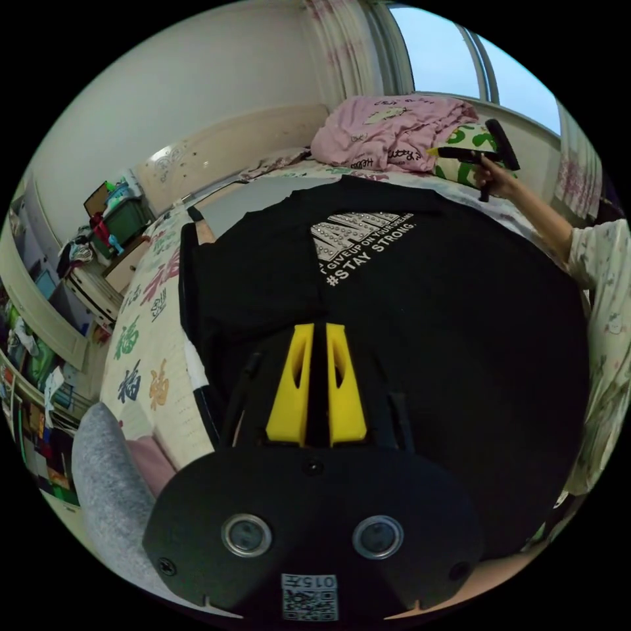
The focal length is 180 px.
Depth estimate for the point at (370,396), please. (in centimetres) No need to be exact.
7
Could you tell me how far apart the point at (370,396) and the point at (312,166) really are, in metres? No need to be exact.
1.36
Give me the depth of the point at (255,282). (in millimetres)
267
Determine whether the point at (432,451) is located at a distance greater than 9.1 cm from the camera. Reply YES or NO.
YES.
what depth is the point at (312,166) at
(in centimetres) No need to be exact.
95
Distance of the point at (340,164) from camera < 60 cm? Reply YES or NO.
NO.
